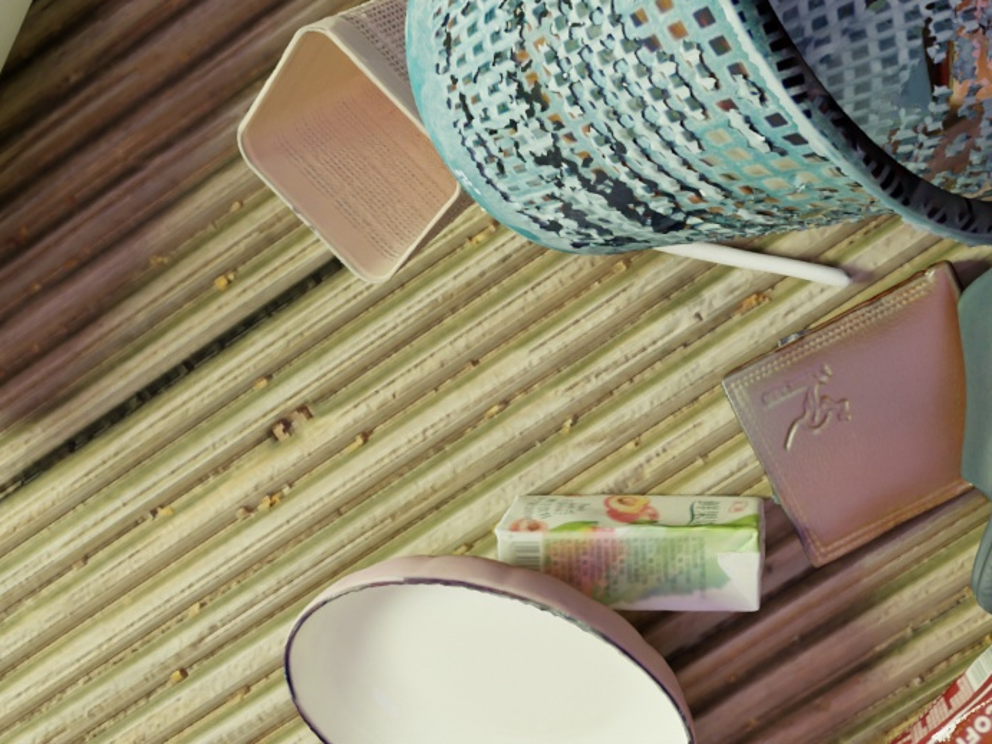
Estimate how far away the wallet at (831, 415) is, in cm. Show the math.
Edge pixels: (732, 406), (959, 289)
Physical span ≈ 12.0 cm
Apparent span = √((959 − 732)² + (406 − 289)²) = 255 px
Focal length ≈ 1320 px
Depth = focal length × physical span ÷ apparent span = 1320 × 12.0 ÷ 255 = 62.1 cm
